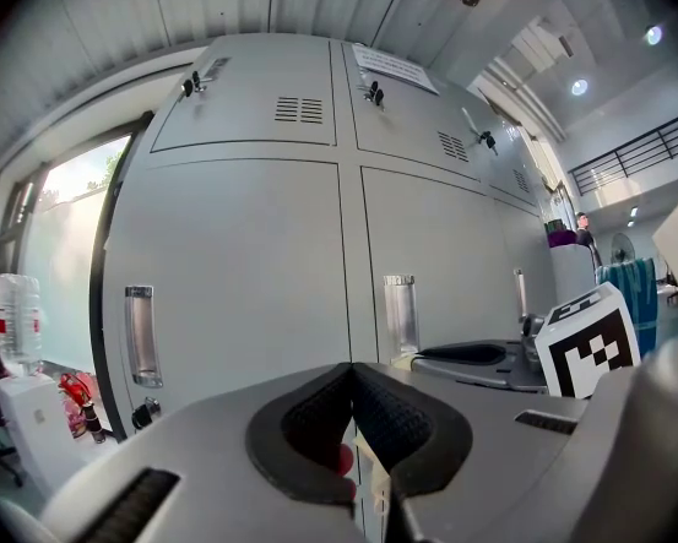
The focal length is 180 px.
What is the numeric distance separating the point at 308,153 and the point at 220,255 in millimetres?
159

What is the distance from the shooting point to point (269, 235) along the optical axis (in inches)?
7.22

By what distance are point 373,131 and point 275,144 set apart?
14.7cm

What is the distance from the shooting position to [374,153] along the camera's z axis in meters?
0.233

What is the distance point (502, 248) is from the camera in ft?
0.889

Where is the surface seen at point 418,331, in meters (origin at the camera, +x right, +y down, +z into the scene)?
(0.096, 0.073, 0.206)

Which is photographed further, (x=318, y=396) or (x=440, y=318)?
(x=440, y=318)

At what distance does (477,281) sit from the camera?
242mm

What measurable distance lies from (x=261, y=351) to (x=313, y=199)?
6.66 inches

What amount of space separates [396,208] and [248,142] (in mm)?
207

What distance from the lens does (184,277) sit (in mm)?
157

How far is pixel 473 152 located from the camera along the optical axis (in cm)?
30.3

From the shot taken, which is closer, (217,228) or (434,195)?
(217,228)

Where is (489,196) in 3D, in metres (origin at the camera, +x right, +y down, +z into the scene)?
(0.296, -0.150, 0.287)

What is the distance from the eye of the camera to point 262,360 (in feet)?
0.535

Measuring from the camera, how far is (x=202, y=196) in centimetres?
17.2

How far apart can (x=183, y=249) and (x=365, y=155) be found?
250mm

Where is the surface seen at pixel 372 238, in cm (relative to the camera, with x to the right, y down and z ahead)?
(3.8, -3.8, 20.9)

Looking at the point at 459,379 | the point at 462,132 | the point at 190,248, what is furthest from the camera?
the point at 462,132

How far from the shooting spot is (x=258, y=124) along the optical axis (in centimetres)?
20.0

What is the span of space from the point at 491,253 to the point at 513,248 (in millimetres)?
91

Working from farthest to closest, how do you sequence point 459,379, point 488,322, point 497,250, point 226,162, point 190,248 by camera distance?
point 497,250, point 488,322, point 226,162, point 190,248, point 459,379

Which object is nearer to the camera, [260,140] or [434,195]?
[260,140]
